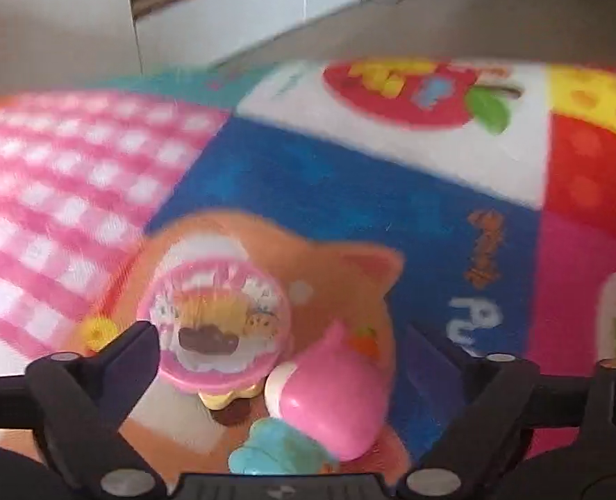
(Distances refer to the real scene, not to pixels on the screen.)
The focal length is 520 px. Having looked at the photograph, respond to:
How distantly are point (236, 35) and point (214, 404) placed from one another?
1.228 metres

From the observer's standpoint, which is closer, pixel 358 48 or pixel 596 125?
pixel 596 125

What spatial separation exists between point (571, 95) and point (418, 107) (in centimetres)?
12.8

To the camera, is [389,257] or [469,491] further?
[389,257]

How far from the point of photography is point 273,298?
18.8cm

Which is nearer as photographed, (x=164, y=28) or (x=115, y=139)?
(x=115, y=139)

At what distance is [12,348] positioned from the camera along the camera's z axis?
20.8 cm

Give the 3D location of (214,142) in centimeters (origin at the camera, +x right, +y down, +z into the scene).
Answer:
(-5.5, -6.4, 29.8)

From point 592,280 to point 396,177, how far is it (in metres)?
0.125

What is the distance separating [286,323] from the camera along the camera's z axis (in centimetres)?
18.1

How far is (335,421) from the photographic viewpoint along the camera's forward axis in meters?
0.163

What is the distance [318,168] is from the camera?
0.289 meters

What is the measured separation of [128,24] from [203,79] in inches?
32.02

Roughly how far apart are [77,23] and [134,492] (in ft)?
3.529

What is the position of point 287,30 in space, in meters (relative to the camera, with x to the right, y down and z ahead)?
(-0.053, -0.623, 1.379)

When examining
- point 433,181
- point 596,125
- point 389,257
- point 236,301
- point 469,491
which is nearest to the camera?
point 469,491

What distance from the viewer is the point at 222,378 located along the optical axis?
0.168 meters

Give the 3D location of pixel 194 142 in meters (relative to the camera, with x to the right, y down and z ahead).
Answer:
(-0.067, -0.063, 0.296)

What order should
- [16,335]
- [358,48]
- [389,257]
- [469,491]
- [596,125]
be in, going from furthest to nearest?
[358,48] → [596,125] → [389,257] → [16,335] → [469,491]

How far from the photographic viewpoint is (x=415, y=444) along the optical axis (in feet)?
0.644

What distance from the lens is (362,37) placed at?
1.408m

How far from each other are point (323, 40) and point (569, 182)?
122.9 cm

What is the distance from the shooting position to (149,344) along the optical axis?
12.0 cm
